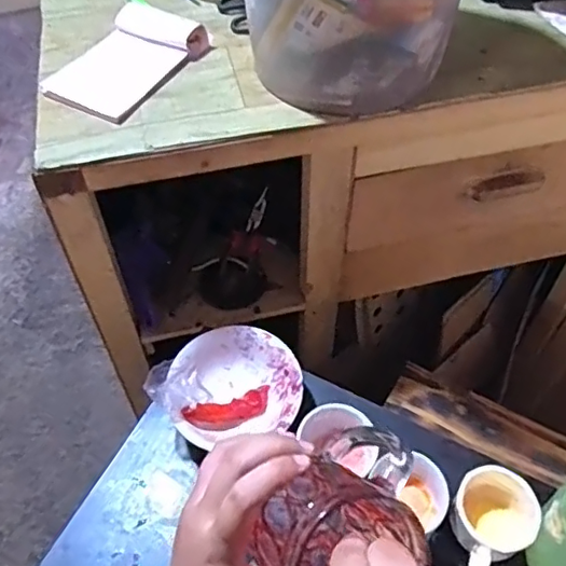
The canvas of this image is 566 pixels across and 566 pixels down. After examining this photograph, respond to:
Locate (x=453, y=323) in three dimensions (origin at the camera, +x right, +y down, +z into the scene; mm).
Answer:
(271, 62, 981)

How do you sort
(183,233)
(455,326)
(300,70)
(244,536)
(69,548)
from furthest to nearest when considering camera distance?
(455,326)
(183,233)
(69,548)
(300,70)
(244,536)

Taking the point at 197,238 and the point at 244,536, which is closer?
the point at 244,536

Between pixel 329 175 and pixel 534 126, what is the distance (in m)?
0.245

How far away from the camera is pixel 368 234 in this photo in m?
0.780

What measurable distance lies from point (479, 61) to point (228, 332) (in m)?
0.427

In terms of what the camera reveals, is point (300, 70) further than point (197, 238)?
No

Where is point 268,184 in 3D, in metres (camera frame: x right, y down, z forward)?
(-0.021, -0.144, 0.864)

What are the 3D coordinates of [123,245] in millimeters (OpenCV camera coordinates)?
(-213, -52, 799)

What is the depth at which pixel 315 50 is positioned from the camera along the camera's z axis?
567 mm

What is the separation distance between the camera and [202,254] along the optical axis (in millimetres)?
880

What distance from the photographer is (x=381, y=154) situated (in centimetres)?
67.3

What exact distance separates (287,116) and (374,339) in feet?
1.749

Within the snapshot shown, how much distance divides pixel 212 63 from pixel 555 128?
16.09 inches

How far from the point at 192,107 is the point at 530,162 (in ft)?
1.371

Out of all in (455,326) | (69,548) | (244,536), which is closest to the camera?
(244,536)

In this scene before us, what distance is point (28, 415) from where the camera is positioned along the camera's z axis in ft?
4.716

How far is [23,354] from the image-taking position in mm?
1541

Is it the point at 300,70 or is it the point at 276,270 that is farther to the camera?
the point at 276,270

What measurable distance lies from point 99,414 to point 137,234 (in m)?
0.794

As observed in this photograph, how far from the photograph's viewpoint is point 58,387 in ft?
4.893

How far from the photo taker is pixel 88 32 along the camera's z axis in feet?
2.421

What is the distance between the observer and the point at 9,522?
132.0cm
